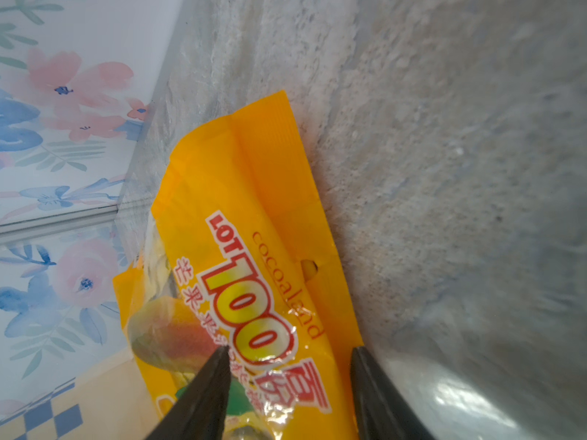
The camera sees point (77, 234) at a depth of 576 mm.
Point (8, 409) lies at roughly 457 mm from the camera.
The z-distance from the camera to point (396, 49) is 71 mm.
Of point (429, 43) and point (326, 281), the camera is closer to point (429, 43).
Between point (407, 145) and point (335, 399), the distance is 77 mm.
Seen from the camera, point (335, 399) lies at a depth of 78 mm.
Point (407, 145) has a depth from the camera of 74 mm.
